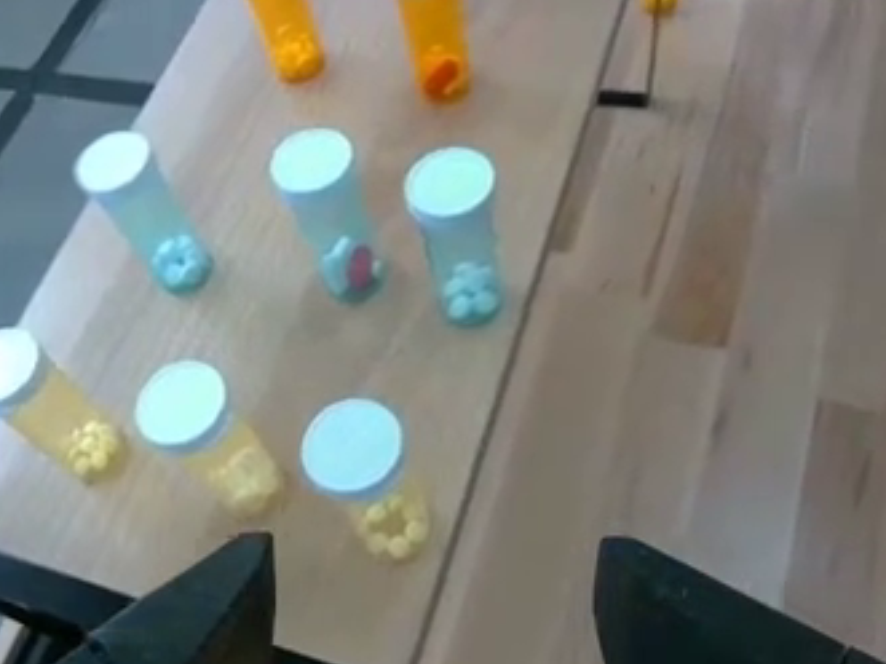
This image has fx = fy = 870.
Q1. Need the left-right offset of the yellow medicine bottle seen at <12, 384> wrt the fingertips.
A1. Left 0.117 metres.

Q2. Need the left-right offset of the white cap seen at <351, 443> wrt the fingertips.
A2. Left 0.016 metres.

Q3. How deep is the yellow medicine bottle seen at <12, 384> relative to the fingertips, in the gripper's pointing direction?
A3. 0.147 metres.

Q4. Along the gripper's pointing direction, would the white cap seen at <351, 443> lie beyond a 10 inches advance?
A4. No.

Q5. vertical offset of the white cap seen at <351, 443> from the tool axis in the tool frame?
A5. Down 0.024 metres.

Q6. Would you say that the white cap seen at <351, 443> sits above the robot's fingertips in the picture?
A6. Yes.

